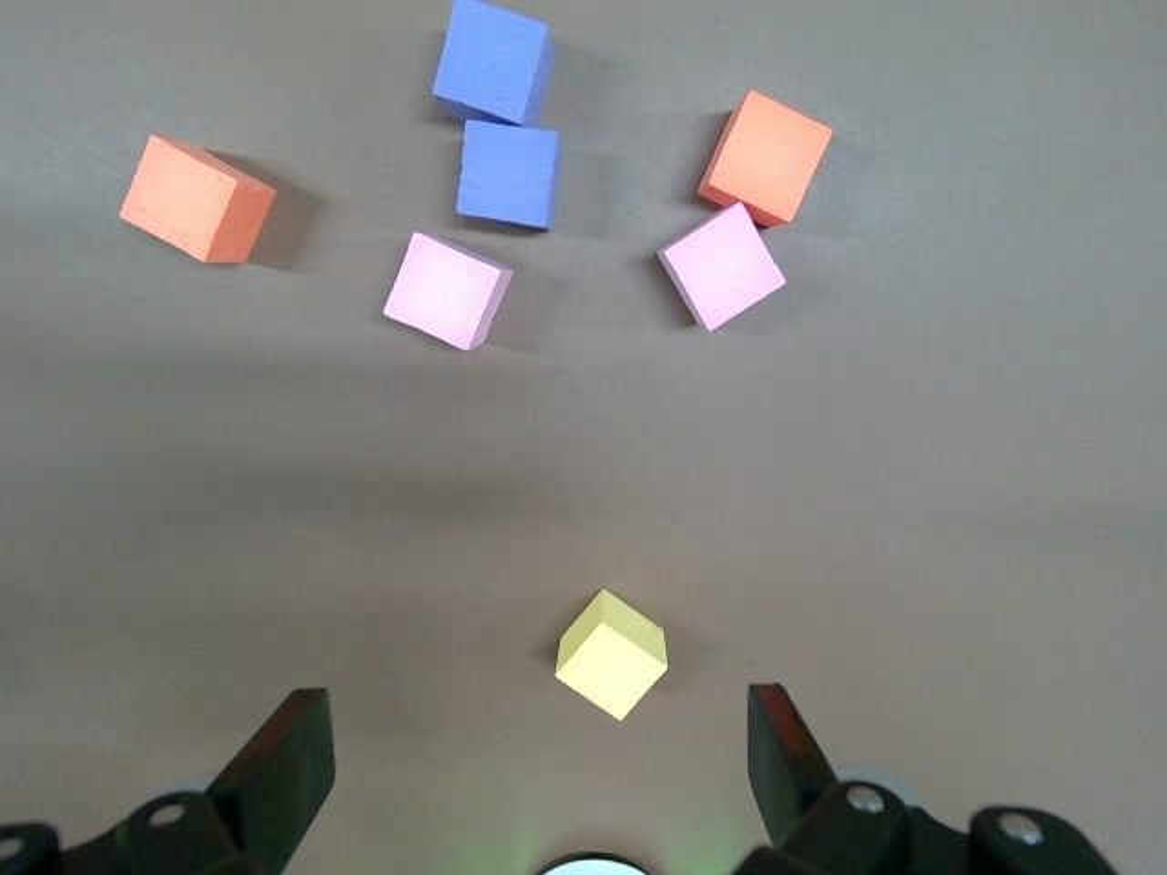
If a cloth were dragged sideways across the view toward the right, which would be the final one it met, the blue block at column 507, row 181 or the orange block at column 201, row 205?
The blue block.

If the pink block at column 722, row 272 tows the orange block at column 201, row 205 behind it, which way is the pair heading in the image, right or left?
Right.

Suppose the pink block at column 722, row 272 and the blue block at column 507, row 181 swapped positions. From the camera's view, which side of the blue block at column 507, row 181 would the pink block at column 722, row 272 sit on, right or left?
Left.

